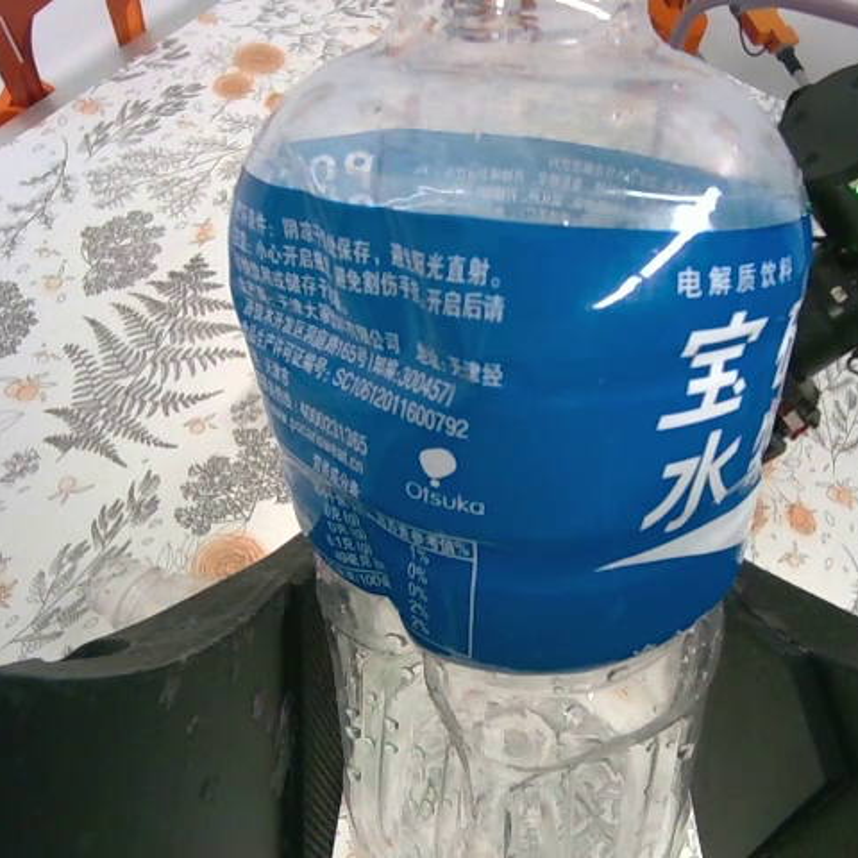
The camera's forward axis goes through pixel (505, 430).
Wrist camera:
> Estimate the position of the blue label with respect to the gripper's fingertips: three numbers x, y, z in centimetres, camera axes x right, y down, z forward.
(0.0, -2.0, -8.9)
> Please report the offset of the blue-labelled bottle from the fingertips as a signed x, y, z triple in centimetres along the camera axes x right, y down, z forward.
(0.0, -3.4, -9.4)
